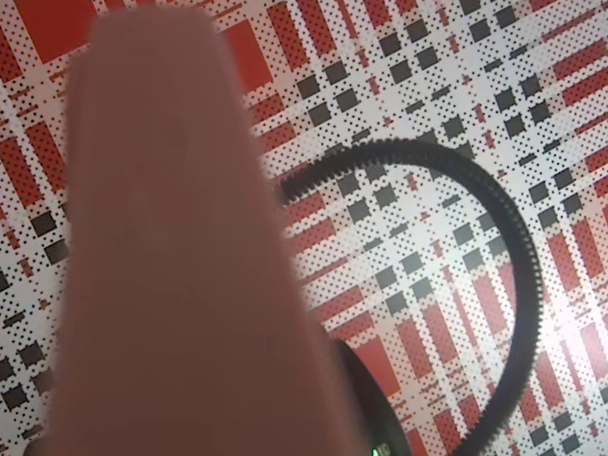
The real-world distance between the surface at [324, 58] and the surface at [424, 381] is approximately 36.2 cm.
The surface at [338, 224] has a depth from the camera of 68.5 cm.
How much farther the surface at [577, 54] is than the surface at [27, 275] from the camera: 17.7 cm.
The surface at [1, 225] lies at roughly 55.6 cm from the camera.
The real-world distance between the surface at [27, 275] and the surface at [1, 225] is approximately 5.5 cm.
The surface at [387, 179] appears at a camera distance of 69.6 cm.
